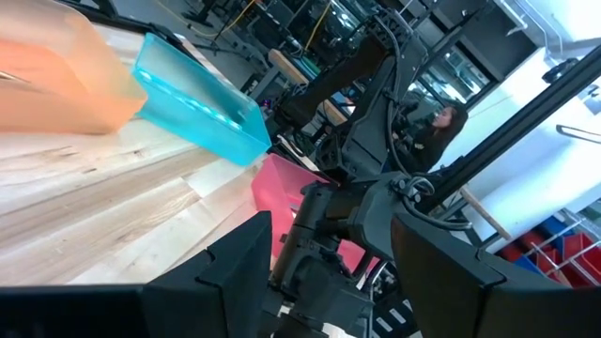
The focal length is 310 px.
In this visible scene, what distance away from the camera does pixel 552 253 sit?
3595 mm

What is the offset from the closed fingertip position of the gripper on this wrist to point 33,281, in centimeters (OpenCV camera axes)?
(-21.1, 6.2, 11.4)

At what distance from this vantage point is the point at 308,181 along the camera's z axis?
0.61 metres

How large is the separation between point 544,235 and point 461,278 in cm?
478.3

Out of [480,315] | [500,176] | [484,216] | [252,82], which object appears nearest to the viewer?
[480,315]

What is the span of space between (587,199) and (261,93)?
408.8 cm

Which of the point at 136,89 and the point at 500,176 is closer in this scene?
the point at 136,89

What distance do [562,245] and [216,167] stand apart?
455.4 centimetres

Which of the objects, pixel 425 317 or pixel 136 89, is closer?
pixel 425 317

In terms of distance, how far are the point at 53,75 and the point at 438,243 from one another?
49.3cm

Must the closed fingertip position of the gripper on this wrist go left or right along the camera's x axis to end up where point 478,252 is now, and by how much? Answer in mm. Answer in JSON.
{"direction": "right", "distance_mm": 32}

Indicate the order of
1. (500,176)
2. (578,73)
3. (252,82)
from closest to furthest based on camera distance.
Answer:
(578,73)
(252,82)
(500,176)

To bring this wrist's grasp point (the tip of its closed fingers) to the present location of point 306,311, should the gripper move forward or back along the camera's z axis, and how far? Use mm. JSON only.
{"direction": "forward", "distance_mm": 165}

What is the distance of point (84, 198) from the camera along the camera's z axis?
299 millimetres

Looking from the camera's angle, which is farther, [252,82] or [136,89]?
[252,82]

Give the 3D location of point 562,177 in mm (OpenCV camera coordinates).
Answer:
(3062, 72, 3562)

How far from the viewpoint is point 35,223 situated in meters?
0.25

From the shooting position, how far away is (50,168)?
29.6cm

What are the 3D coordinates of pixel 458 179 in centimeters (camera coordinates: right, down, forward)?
(32.0, 1.6, 62.3)

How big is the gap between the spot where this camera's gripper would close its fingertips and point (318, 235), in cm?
21.0

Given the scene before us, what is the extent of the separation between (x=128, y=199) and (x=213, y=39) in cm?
418.3

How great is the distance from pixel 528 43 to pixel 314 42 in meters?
2.99

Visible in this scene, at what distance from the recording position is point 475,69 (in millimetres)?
4462

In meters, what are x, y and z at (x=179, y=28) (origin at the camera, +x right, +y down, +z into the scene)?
(-1.401, -1.621, 3.413)

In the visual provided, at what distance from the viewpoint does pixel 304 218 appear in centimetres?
32.8

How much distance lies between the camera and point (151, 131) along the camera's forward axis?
0.45m

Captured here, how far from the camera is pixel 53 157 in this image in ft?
1.01
